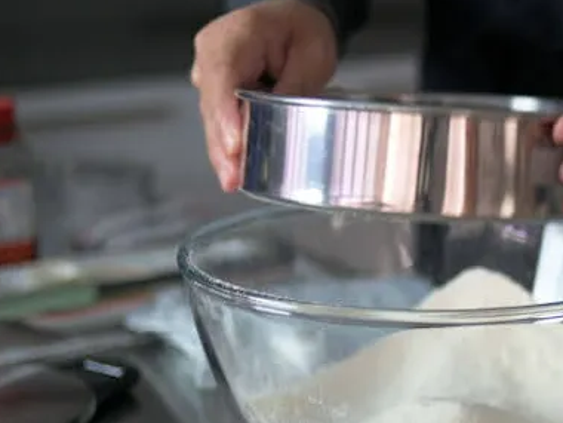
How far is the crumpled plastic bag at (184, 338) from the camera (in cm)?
77.0
